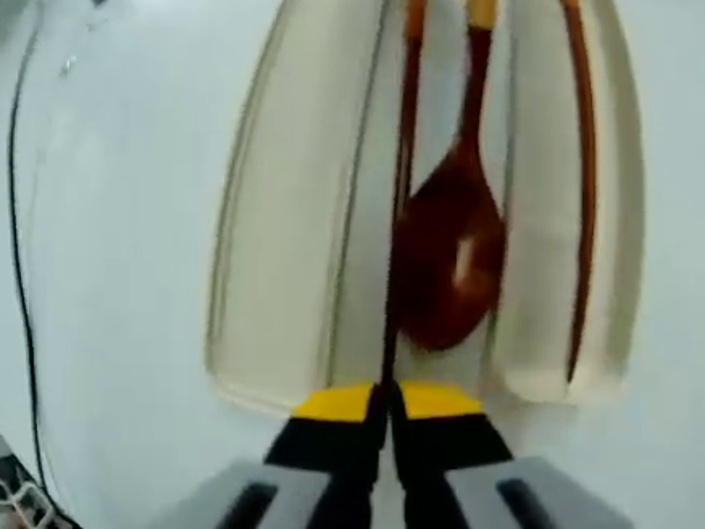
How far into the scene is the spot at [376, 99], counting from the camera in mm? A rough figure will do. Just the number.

129

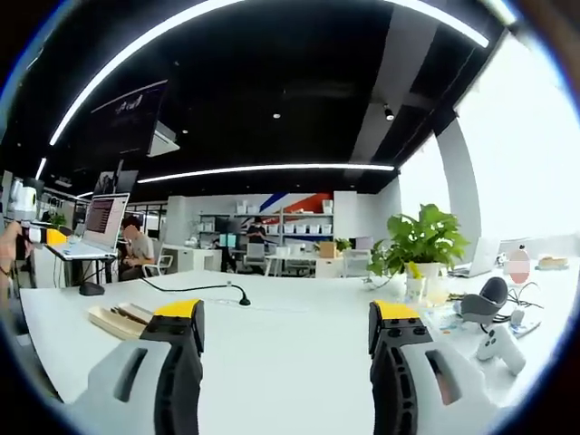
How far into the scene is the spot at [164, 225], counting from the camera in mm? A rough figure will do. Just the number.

4907

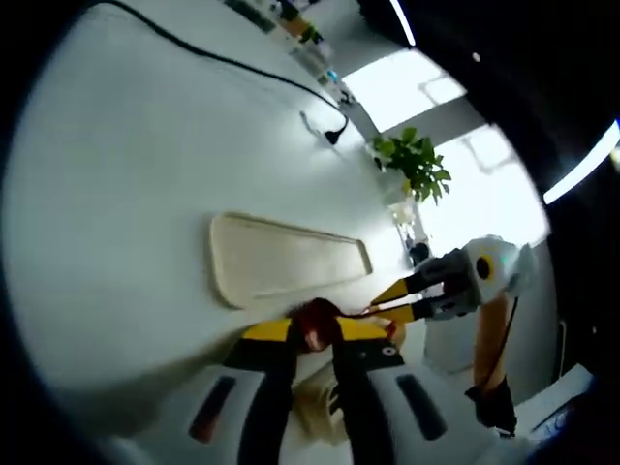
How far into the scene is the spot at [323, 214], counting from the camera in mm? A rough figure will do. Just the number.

249

